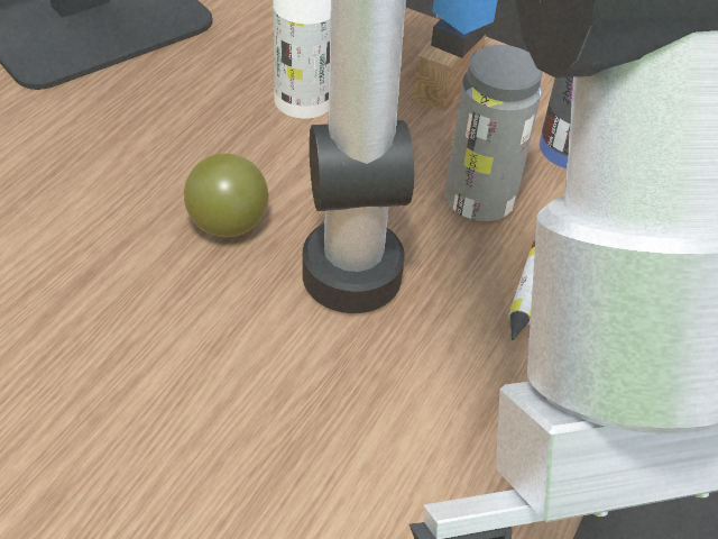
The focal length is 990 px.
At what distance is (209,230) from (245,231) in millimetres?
30

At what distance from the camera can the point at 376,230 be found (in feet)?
2.497

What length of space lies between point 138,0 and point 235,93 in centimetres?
18.2

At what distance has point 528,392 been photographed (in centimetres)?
28.3

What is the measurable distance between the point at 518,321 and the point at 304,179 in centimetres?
24.9

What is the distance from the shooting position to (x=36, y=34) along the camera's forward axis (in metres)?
1.020

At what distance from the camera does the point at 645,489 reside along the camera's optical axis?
0.276 m

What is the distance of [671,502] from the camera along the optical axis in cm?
151.6

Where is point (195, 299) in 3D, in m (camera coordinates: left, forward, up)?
(0.132, 0.805, -0.024)

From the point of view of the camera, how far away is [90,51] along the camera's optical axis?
1006mm

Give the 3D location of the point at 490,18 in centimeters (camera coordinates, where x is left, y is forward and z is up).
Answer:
(-12.9, 96.0, 24.5)

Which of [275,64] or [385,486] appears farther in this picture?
[275,64]

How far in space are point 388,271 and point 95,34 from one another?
17.71 inches

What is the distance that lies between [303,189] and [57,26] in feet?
1.124

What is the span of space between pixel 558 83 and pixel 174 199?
0.362 meters

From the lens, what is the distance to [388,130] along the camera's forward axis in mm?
699

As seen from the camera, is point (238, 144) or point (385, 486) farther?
point (238, 144)

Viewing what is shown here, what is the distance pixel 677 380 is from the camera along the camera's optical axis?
25.0cm

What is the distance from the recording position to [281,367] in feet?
2.504

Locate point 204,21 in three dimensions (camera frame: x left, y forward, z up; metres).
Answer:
(0.164, 1.053, 0.263)
